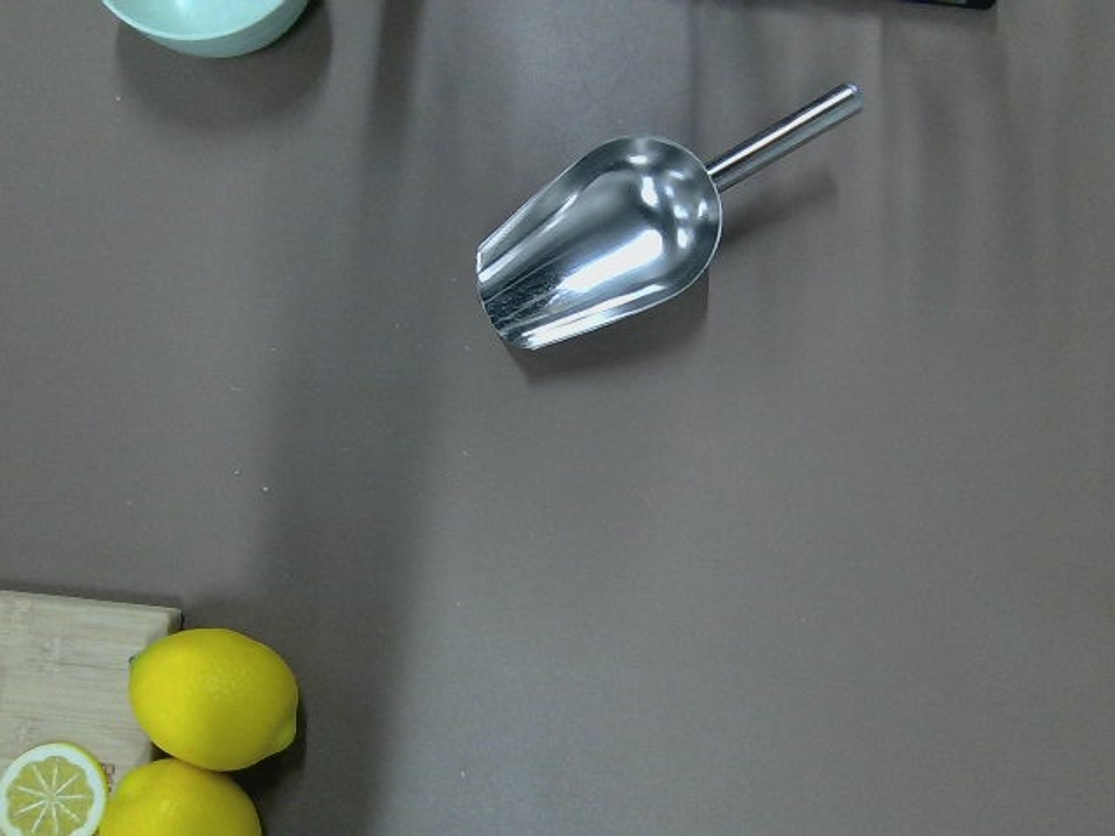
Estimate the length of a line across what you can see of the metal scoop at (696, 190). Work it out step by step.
Actual size ≈ 23.7 cm
Edges: (481, 298), (860, 109)
Size in the image = sqrt((860 - 481)^2 + (298 - 109)^2) = 424 px
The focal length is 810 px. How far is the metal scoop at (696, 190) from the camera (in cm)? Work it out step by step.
Distance = focal length * actual size / size in the image = 810 * 23.7 / 424 = 45.3 cm
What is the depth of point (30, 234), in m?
0.490
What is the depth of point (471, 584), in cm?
46.6
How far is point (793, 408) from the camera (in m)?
0.479
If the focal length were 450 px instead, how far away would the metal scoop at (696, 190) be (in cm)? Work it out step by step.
Distance = focal length * actual size / size in the image = 450 * 23.7 / 424 = 25.2 cm
